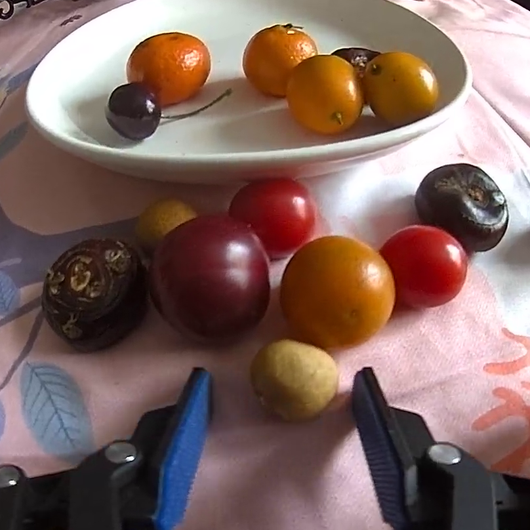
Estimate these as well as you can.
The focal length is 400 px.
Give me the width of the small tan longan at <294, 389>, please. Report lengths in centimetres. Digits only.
2.6
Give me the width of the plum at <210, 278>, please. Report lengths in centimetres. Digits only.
3.7
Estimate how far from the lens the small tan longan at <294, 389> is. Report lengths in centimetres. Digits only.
11.0
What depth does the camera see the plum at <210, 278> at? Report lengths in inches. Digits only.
4.6
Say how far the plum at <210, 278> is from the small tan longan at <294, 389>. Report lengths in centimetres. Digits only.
4.0
